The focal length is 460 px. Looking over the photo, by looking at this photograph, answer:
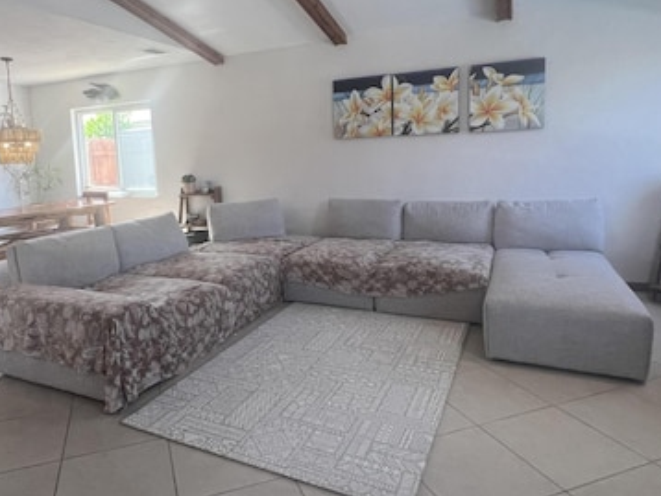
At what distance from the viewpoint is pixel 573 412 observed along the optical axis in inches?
96.7

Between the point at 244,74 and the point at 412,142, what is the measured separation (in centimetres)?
204

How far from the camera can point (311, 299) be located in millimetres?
3891

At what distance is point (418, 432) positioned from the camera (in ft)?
7.30

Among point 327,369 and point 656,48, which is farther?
point 656,48

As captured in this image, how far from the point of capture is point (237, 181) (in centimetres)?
531

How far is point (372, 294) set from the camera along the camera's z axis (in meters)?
3.67

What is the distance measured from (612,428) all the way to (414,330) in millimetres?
1256

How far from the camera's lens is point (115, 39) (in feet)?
13.7

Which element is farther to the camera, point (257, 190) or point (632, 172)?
point (257, 190)

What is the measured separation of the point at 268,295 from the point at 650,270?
3.13 metres

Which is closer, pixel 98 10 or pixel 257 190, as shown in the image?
pixel 98 10

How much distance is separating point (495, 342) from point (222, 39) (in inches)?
151

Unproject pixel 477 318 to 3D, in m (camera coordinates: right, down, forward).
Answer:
(1.00, 0.47, 3.50)

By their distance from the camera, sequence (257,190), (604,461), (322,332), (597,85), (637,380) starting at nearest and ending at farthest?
(604,461)
(637,380)
(322,332)
(597,85)
(257,190)

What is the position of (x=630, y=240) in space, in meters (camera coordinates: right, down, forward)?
(2.43, -0.10, 4.19)

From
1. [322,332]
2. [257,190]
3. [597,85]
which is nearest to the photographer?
[322,332]

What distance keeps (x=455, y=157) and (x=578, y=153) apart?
98 cm

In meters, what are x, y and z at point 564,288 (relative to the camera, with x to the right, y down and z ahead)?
(1.35, 0.21, 2.98)

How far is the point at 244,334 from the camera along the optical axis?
3.26 m

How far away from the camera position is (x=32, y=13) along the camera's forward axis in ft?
11.0

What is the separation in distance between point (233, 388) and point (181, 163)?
3736mm

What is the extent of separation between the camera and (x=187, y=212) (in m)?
5.41
